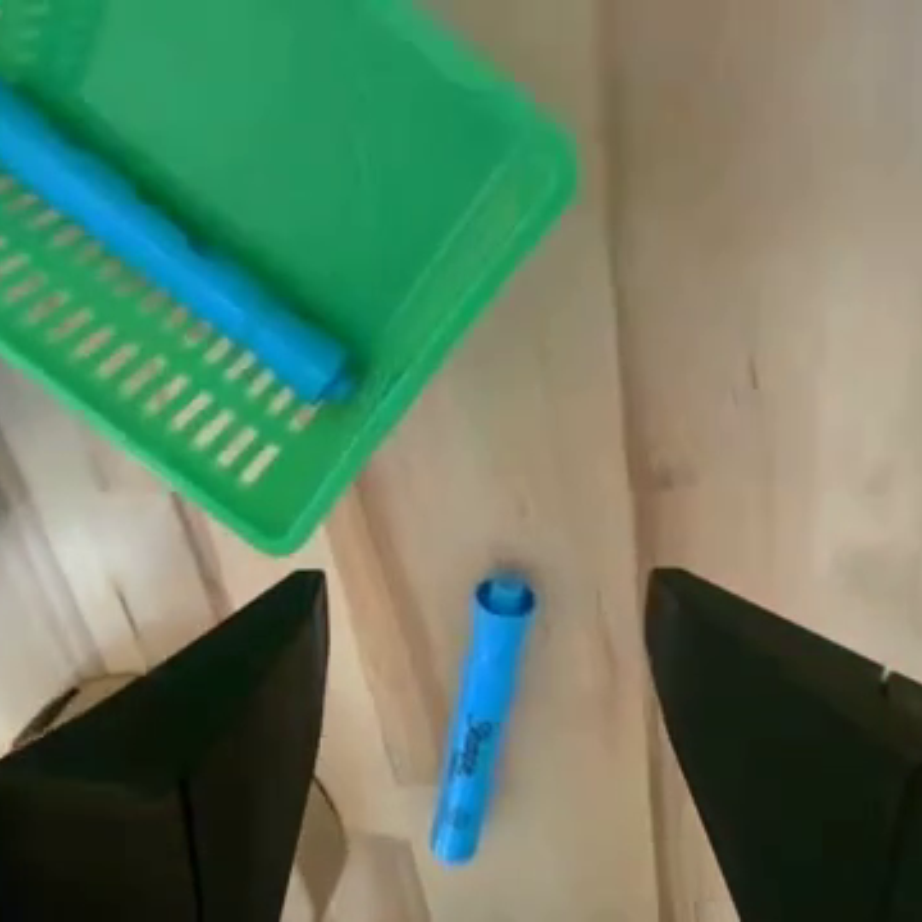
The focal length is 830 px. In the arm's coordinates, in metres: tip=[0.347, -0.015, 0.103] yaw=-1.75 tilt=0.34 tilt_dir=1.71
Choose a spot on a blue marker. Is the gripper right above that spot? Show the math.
Blue marker: at (475, 723)
Spot straight below the gripper: (604, 358)
Error right in the picture ≈ -0.026 m
Error up in the picture ≈ -0.118 m
Picture right, in the arm's axes = (cos(yaw), sin(yaw)) = (cos(-1.75), sin(-1.75)) = (-0.178, -0.984)
Picture up, in the arm's axes = (-sin(yaw), cos(yaw)) = (0.984, -0.178)
Move = error right × picture right + error up × picture up = -0.026 × (-0.178, -0.984) + (-0.118) × (0.984, -0.178) = (-0.111, 0.047) m
Goal = tip + move = (0.347, -0.015) + (-0.111, 0.047) = (0.236, 0.032) m
Distance to move = √((-0.111)² + 0.047²) = 0.121 m
Lined up (within 0.02 m)? 0.121 ≥ 0.02, so no
